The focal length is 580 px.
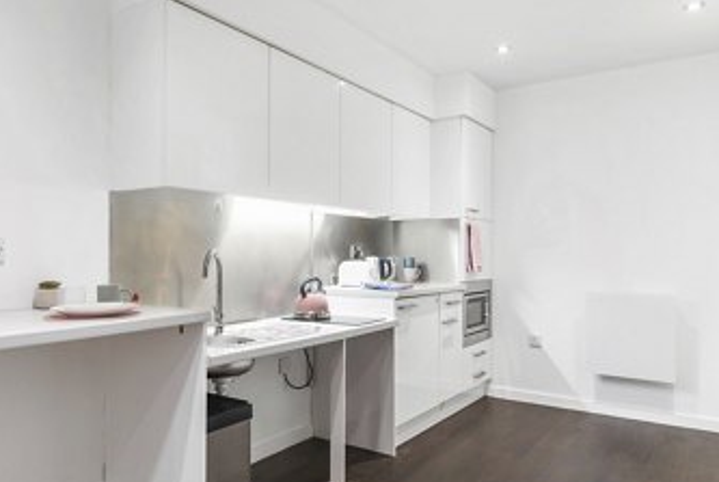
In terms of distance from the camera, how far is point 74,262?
2.31m

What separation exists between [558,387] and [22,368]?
150 inches

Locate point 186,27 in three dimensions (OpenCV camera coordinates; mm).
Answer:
(-734, -898, 2404)

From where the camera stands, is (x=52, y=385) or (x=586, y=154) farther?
(x=586, y=154)

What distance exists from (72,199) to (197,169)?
0.53 metres

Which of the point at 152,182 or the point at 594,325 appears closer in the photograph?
the point at 152,182

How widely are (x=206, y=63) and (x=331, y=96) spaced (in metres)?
0.99

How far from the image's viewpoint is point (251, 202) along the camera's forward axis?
3.23 m

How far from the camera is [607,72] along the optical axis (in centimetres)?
452

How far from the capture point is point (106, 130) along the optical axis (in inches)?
96.8

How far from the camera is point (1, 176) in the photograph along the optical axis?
6.74 ft

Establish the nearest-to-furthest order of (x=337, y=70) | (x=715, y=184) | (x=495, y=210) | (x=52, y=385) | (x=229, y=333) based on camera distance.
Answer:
(x=52, y=385) → (x=229, y=333) → (x=337, y=70) → (x=715, y=184) → (x=495, y=210)

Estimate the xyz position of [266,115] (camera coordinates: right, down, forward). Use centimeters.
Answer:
(-47, -62, 287)

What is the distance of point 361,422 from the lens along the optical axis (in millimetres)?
3457

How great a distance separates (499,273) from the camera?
16.2ft

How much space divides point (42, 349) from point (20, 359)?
9 cm

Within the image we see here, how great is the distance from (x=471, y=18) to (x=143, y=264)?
2.32 m

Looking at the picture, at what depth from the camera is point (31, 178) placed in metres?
2.15

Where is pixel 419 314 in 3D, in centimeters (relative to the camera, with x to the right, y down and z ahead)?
(36, 46, 368)

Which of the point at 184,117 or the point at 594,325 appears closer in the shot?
the point at 184,117

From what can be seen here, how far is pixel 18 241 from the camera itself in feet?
6.92

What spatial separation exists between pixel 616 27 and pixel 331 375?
267cm

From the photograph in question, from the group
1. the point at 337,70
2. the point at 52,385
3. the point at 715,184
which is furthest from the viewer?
the point at 715,184
